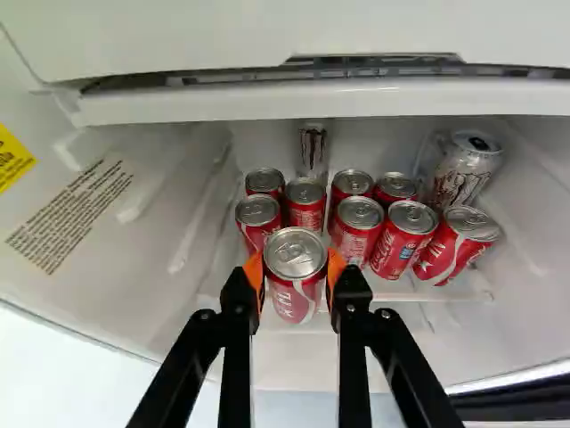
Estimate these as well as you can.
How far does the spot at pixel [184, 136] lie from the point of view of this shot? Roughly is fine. Around 0.25 metres
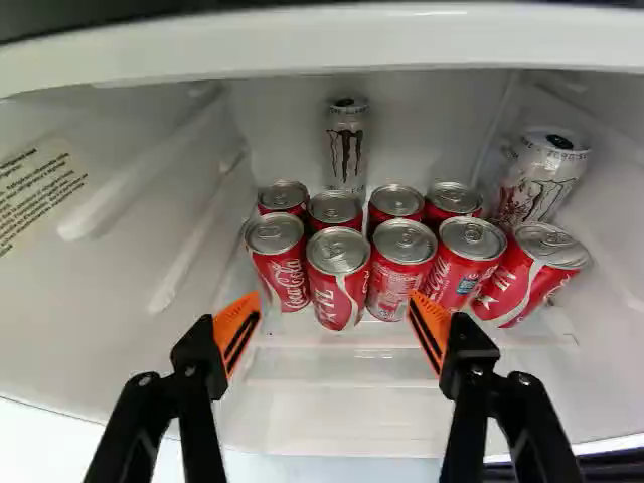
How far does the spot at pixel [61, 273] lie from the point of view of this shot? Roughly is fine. Around 0.13 metres
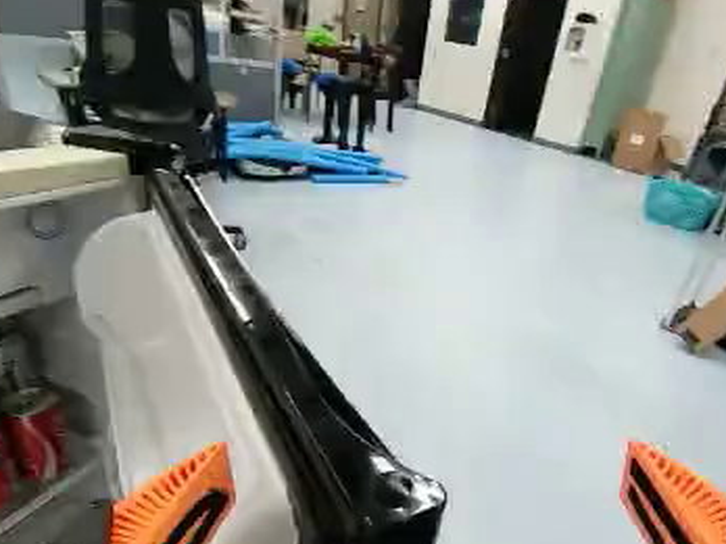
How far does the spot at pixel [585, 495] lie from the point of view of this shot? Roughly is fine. Around 1.16 metres
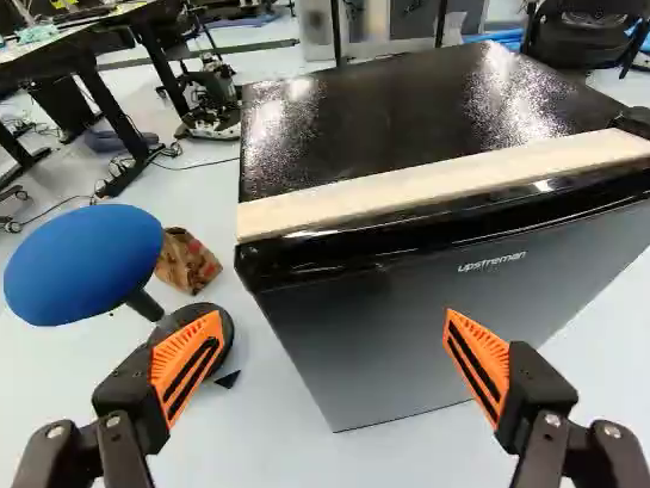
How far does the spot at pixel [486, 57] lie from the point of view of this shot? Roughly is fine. Around 0.45 metres
